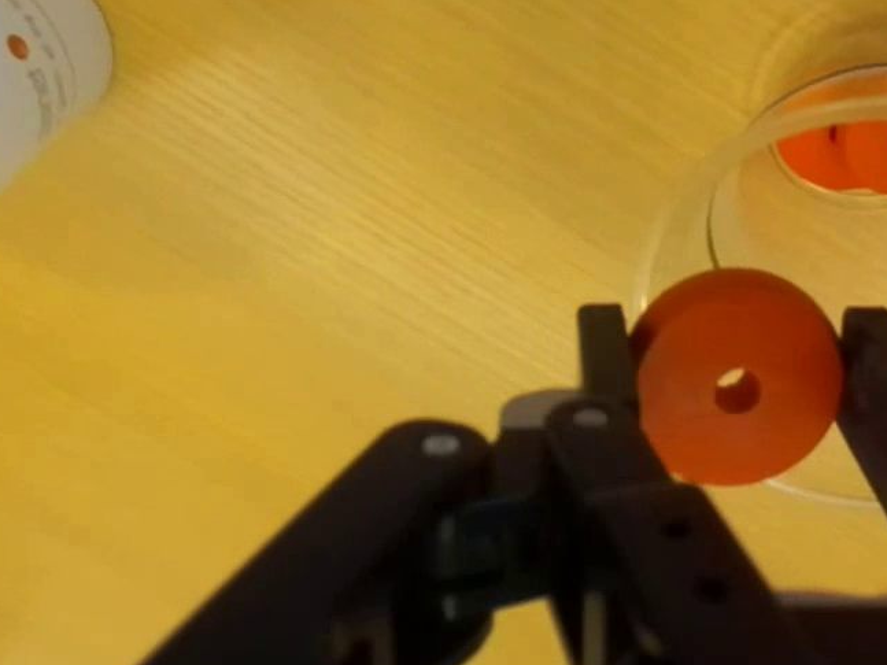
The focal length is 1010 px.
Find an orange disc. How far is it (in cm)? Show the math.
Position in the image: (731, 339)
Opposite edges: (726, 268), (752, 481)
Size in the image = sqrt((752 - 726)^2 + (481 - 268)^2) = 215 px
Physical size: about 3.6 cm
Distance = focal length * physical size / size in the image = 1010 * 3.6 / 215 = 16.9 cm
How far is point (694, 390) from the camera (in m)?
0.163
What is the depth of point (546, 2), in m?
0.292
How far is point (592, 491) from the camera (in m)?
0.107
